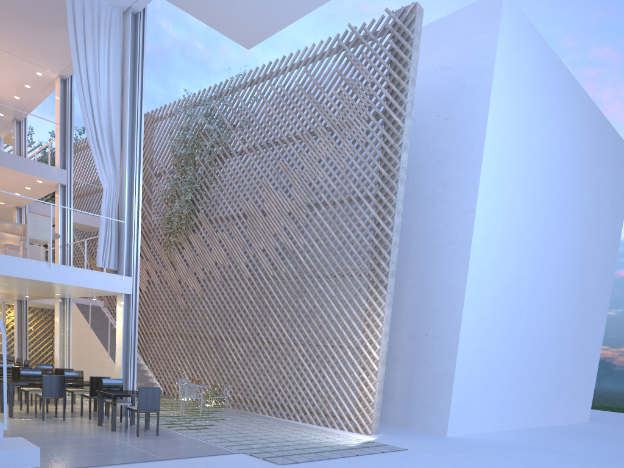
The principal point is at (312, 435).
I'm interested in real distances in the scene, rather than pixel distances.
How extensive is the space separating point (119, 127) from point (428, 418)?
4374 millimetres

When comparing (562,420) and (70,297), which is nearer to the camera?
(70,297)

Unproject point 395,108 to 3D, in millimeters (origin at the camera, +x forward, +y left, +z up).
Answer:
(4963, -823, 3241)

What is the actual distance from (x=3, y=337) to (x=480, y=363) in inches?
195

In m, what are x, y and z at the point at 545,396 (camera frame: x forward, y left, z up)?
(7.63, -3.55, 0.60)

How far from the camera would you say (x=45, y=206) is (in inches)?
303

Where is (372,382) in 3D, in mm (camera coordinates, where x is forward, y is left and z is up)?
(5335, -639, 560)

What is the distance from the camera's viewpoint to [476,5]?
17.4 feet

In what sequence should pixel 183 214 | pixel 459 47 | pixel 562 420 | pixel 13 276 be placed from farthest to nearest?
pixel 562 420 > pixel 183 214 > pixel 459 47 > pixel 13 276

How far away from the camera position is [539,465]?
4.48 metres

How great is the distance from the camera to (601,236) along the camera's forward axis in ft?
26.6

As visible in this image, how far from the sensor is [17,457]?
285cm

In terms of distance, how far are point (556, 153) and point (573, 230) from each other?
1240 mm

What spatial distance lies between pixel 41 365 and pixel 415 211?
4.80 m

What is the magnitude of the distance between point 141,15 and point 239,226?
7.47ft

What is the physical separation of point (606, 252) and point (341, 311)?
5694 mm

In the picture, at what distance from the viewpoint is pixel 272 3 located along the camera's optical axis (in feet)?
15.2

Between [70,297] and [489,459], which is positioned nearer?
[489,459]

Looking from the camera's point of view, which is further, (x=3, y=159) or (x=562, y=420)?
(x=562, y=420)

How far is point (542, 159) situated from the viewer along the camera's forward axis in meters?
6.27

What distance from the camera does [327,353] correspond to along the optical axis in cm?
562

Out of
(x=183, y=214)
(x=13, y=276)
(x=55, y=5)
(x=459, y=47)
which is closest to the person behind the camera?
(x=13, y=276)

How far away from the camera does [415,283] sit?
600 centimetres
